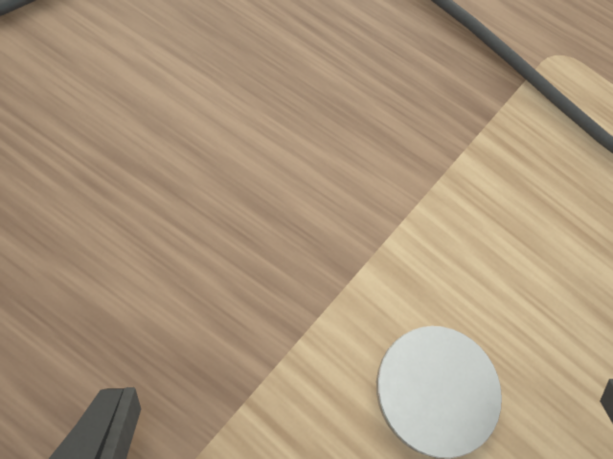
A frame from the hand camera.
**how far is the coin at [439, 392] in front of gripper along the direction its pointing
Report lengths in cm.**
0.8 cm more.

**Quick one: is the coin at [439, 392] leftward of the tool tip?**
No

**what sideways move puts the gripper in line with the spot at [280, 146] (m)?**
That's 0.016 m to the left.

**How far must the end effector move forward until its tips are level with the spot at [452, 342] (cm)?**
The spot at [452, 342]: 1.6 cm.

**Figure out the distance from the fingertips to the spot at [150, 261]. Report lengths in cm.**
roughly 5.0 cm

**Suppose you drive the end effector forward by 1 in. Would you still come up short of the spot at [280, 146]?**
Yes

